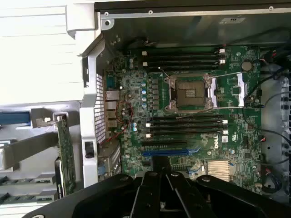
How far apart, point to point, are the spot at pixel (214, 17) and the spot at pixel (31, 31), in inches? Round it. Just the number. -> 14
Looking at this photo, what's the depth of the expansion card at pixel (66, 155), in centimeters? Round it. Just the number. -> 32
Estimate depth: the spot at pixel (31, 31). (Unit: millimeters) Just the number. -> 366
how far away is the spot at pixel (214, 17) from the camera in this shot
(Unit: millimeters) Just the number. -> 239
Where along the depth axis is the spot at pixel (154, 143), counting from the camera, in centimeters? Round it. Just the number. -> 36
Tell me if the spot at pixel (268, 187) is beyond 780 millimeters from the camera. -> No
